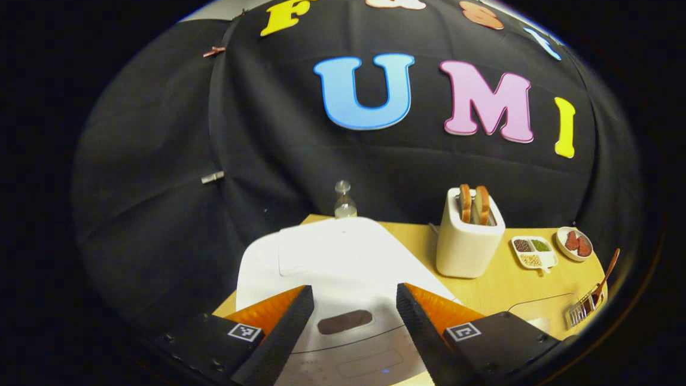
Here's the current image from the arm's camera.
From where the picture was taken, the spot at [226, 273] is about 74.1 cm away.
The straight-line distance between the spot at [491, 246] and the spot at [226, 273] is 104.0 cm.
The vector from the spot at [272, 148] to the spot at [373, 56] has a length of 51.9 cm.
